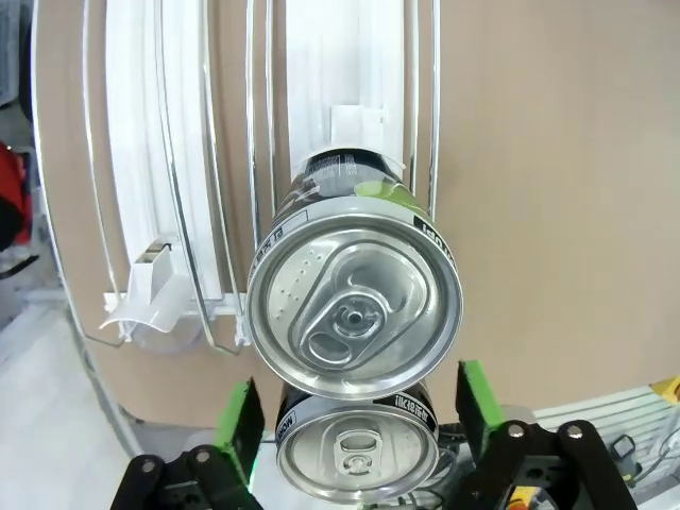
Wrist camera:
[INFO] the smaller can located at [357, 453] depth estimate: 11.5 centimetres
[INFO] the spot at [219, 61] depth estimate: 19.4 centimetres
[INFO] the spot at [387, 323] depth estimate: 9.5 centimetres
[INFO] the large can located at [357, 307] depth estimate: 9.3 centimetres
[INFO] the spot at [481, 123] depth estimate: 21.3 centimetres
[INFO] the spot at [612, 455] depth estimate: 53.6 centimetres
